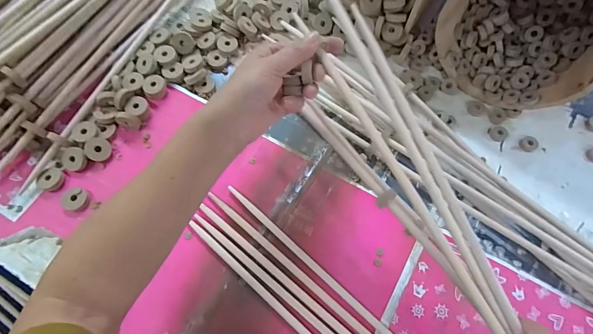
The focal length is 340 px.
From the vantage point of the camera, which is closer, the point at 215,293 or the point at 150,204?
the point at 150,204

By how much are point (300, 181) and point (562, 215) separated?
391 mm

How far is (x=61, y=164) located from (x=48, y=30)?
0.654 feet

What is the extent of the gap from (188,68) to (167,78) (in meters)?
0.038

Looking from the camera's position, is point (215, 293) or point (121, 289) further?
point (215, 293)

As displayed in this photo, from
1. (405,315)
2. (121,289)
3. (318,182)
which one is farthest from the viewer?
(318,182)

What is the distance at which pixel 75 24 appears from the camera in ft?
1.758

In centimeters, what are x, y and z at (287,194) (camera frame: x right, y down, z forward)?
(-1.2, 4.2, 50.1)

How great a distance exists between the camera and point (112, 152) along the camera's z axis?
0.514m

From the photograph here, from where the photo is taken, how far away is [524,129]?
0.541m

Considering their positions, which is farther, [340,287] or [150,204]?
[340,287]

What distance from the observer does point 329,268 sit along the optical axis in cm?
46.2

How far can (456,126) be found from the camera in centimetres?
54.7

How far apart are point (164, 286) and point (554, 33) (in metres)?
0.690

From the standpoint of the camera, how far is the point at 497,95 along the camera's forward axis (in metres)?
0.552

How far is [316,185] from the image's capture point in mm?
510

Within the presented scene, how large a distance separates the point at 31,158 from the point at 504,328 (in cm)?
64.9

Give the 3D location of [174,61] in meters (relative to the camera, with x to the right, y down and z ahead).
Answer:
(-0.201, -0.173, 0.567)

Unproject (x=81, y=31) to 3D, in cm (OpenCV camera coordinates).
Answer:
(-33.6, -21.0, 54.1)

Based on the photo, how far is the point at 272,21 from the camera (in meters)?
0.611

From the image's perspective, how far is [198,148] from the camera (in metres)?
0.311

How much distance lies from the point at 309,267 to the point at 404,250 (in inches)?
5.39

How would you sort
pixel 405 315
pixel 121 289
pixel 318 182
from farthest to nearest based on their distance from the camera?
pixel 318 182, pixel 405 315, pixel 121 289
